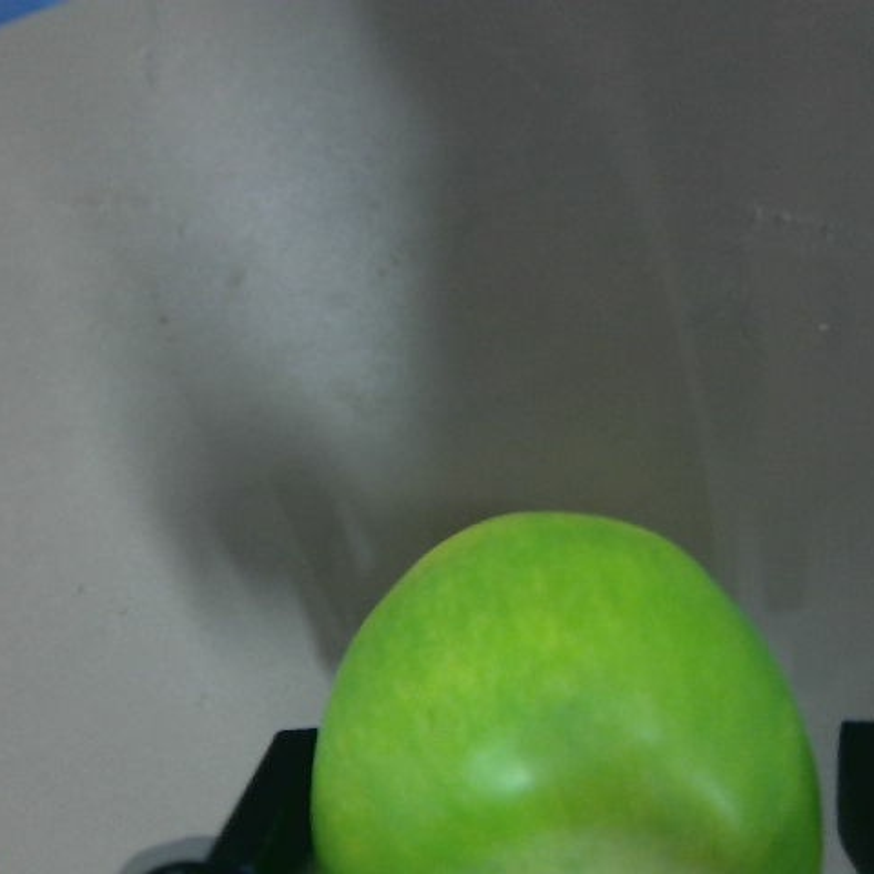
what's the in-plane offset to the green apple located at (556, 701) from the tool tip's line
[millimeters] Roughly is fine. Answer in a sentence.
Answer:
To face the green apple located at (556, 701) head-on, the hand should translate 6 millimeters left and 26 millimeters up.
